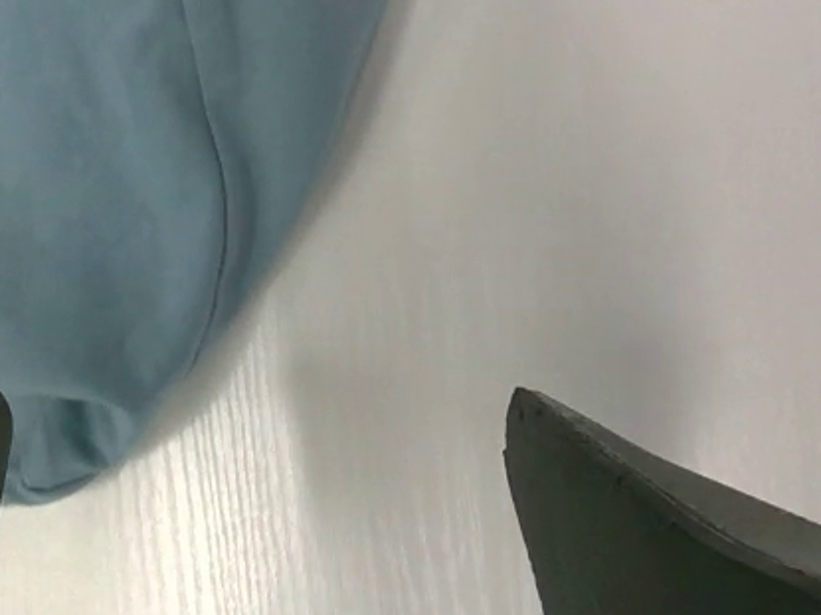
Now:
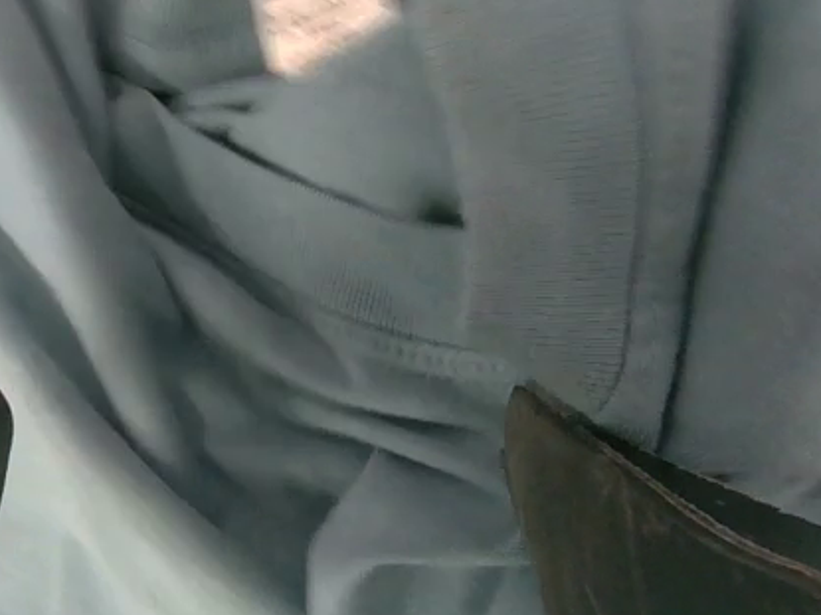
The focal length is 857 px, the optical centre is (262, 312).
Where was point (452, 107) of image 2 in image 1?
out of view
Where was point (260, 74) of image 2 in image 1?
out of view
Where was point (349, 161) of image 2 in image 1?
out of view
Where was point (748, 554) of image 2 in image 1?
on the gripper
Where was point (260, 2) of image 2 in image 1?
out of view
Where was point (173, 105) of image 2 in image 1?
out of view
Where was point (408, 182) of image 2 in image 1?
out of view
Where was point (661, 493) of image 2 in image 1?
on the gripper
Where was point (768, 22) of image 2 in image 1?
out of view
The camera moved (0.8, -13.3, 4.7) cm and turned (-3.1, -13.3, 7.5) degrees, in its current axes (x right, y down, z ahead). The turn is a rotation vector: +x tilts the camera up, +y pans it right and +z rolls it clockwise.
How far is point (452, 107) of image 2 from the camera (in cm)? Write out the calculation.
In image 1: out of view, so can't triangulate
Depth ≈ 14.2 cm
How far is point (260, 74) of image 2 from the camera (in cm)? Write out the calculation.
In image 1: out of view, so can't triangulate
Depth ≈ 16.5 cm
